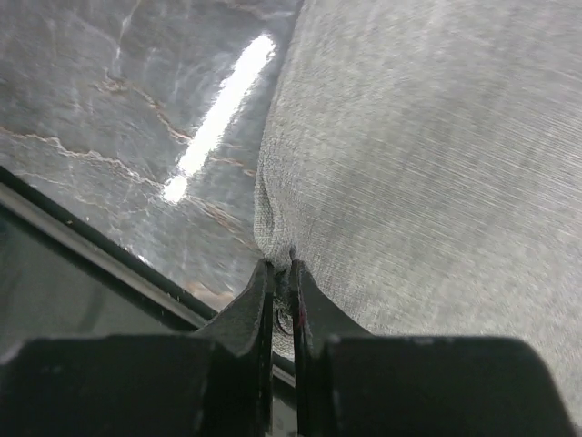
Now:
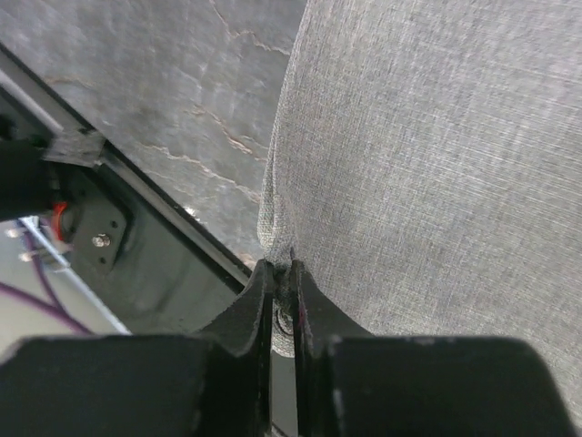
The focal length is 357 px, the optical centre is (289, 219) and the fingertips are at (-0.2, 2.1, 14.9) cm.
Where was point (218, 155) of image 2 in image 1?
[152, 152]
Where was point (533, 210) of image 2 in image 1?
[542, 220]
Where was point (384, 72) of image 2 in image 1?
[406, 59]
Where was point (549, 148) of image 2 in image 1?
[568, 158]
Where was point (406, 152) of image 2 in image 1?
[422, 154]
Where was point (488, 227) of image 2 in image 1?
[499, 237]
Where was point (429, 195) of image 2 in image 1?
[442, 203]
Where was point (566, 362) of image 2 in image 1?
[555, 361]
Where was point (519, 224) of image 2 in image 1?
[528, 234]
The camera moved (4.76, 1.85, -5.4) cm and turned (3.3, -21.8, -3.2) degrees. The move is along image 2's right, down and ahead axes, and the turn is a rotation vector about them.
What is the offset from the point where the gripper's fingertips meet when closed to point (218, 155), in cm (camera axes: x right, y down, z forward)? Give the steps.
Same point in image 1: (152, 152)
Lens distortion: small
Corrected for the turn = (152, 152) rotated by (-3.3, 21.8, 3.2) degrees = (298, 174)
Disparity in x = 298 - 218 = 80 px
Pixels from centre = 298 - 289 = 9 px
Depth = (focal length · move right - pixels from centre · move ahead) / disparity = (357 · 4.76 - 9 · (-5.4)) / 80 = (1699.32 - (-48.6)) / 80 = 1747.92 / 80 = 21.8 cm
Right of the camera = (x - centre x) · depth / focal length = (218 - 289) · 21.8 / 357 = -4.3 cm
Down from the camera = (y - centre y) · depth / focal length = (155 - 219) · 21.8 / 357 = -3.9 cm
From the fingertips = (right, down, depth) - fingertips = (-4.3, -3.9, 21.8) - (-0.2, 2.1, 14.9) = (-4.1, -6.0, 6.9) cm
Between the fingers? no
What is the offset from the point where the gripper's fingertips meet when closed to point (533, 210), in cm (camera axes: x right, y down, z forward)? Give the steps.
Same point in image 1: (542, 220)
Lens distortion: small
Corrected for the turn = (542, 220) rotated by (-3.3, 21.8, 3.2) degrees = (842, 273)
Disparity in x = 842 - 533 = 309 px
Pixels from centre = 842 - 289 = 553 px
Depth = (focal length · move right - pixels from centre · move ahead) / disparity = (357 · 4.76 - 553 · (-5.4)) / 309 = (1699.32 - (-2986.2)) / 309 = 4685.52 / 309 = 15.2 cm
Right of the camera = (x - centre x) · depth / focal length = (533 - 289) · 15.2 / 357 = 10.4 cm
Down from the camera = (y - centre y) · depth / focal length = (210 - 219) · 15.2 / 357 = -0.4 cm
From the fingertips = (right, down, depth) - fingertips = (10.4, -0.4, 15.2) - (-0.2, 2.1, 14.9) = (10.6, -2.5, 0.3) cm
Between the fingers? no
